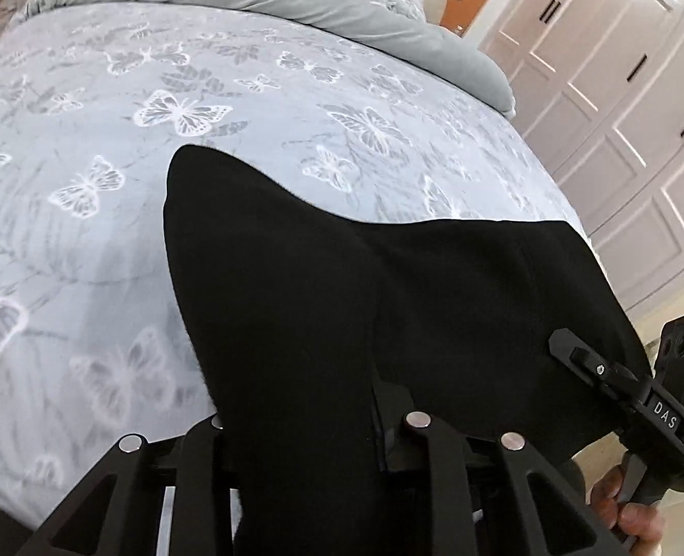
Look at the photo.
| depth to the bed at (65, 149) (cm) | 21 |
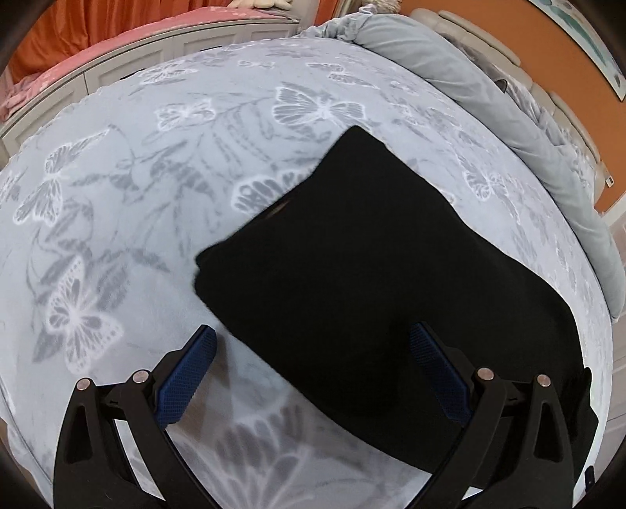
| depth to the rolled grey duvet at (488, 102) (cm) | 50 |
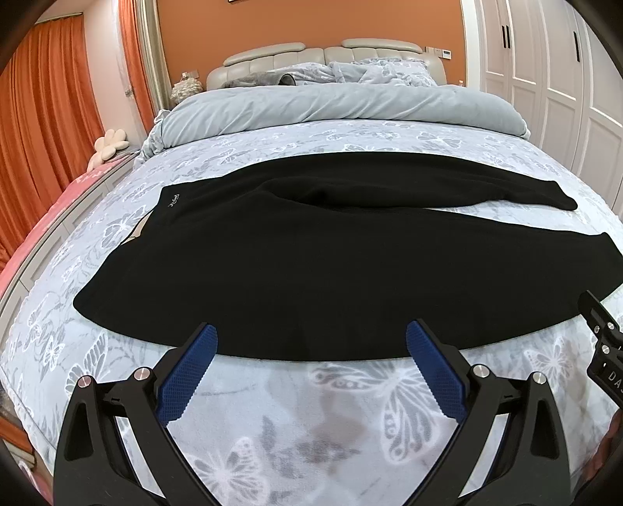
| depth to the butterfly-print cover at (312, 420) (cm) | 14 |
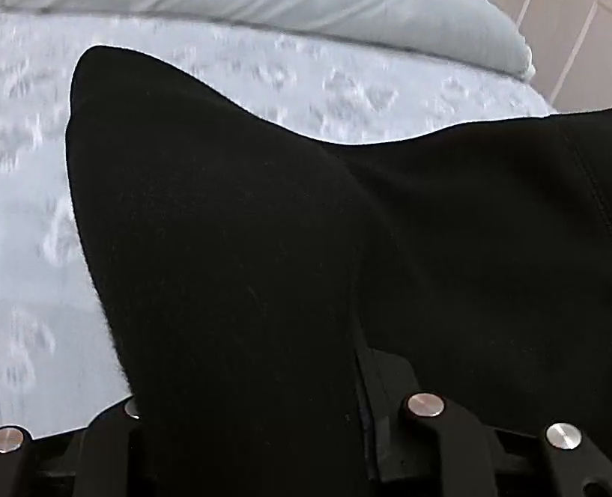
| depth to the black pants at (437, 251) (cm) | 16 |
